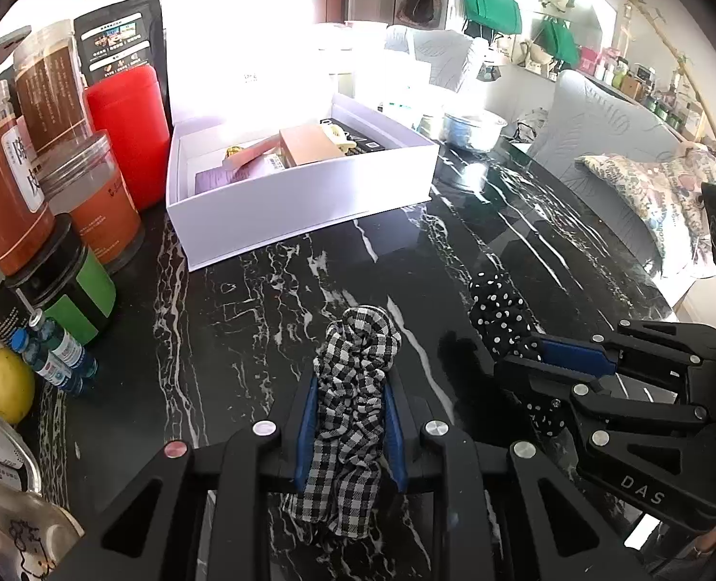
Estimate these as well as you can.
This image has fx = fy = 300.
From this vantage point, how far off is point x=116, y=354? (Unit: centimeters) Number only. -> 14.7
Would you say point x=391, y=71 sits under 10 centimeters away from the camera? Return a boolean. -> false
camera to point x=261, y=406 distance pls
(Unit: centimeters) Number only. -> 14.1
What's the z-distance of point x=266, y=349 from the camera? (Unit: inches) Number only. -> 6.4
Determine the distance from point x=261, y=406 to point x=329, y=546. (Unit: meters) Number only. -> 0.082
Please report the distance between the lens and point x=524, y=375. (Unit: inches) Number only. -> 4.7
